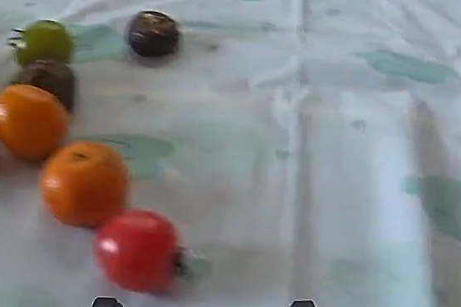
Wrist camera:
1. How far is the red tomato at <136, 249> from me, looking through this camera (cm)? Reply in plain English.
About 18.3 centimetres from the camera.
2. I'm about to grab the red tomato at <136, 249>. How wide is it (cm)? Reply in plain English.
Best guess: 3.1 centimetres.
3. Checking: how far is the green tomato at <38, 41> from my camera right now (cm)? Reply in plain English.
Looks like 29.4 centimetres.
